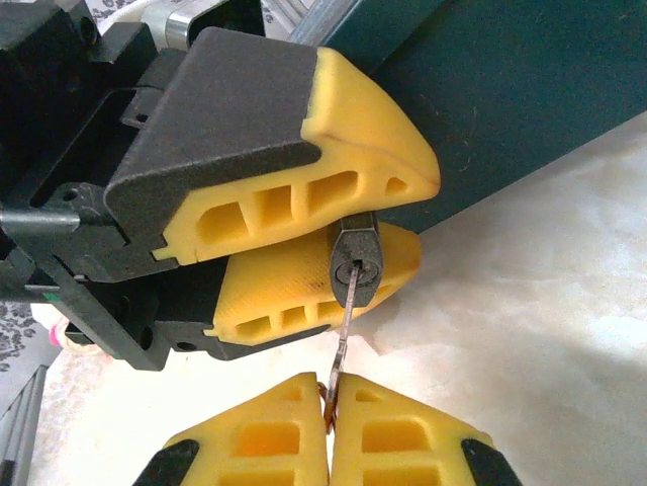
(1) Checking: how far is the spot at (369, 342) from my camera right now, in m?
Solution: 0.165
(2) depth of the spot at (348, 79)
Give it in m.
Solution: 0.087
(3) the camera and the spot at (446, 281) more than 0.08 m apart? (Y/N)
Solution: Y.
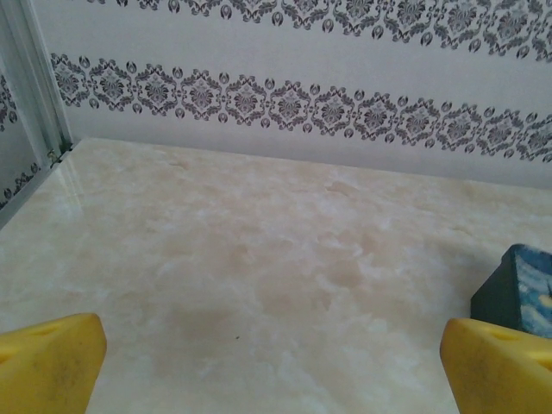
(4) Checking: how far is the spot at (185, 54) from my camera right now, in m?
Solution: 0.420
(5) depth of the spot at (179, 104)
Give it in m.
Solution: 0.463
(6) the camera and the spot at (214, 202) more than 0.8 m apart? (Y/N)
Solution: N.
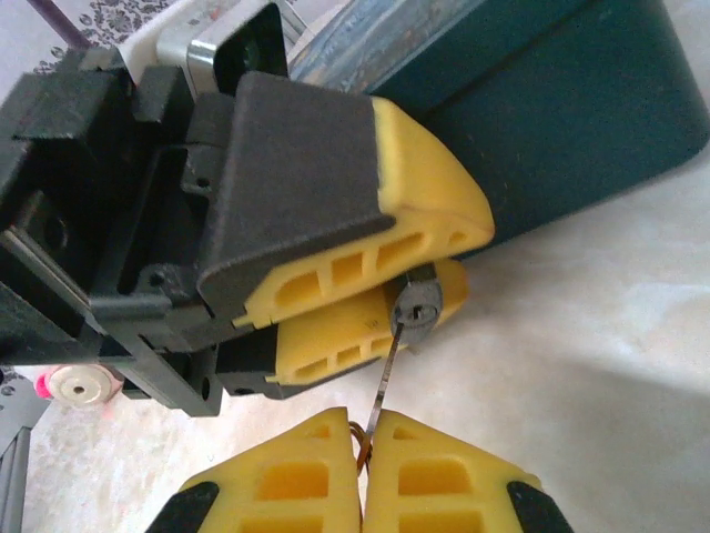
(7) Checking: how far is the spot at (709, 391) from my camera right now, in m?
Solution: 0.099
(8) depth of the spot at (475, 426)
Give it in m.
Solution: 0.135
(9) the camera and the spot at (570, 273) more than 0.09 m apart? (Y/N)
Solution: Y.
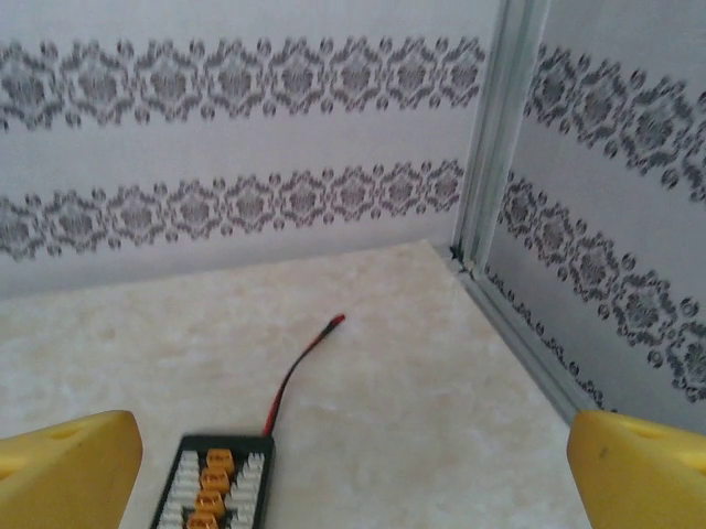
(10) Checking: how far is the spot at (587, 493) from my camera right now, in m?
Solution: 0.089
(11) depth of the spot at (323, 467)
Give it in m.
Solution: 0.315
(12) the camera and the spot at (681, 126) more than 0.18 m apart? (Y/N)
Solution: Y.
